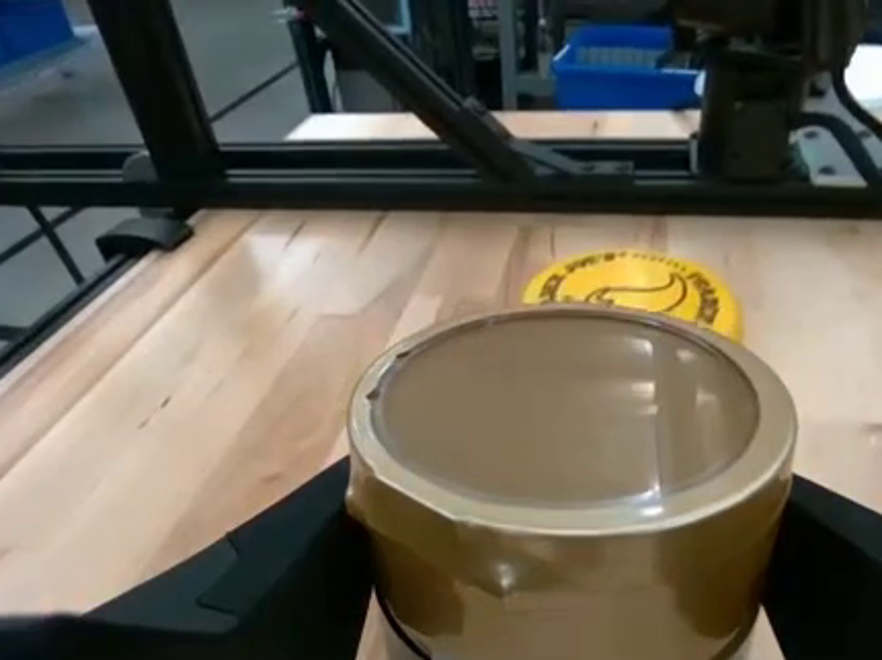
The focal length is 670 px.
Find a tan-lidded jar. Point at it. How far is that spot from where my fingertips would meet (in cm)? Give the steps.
Where the fingertips would meet: pixel (566, 488), depth ≈ 10.9 cm
Tan-lidded jar: pixel (573, 515), depth ≈ 6.9 cm
Ahead = object depth − fingertip depth = 6.9 − 10.9 = -4.0 cm
Right of the fingertips ≈ -0.3 cm
Down from the fingertips ≈ -0.4 cm
Distance = √(ahead² + right² + down²) = √((-4.0)² + (-0.3)² + (-0.4)²) = 4.0 cm
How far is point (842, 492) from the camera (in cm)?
23.2
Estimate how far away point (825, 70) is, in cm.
34.5
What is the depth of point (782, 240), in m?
0.37
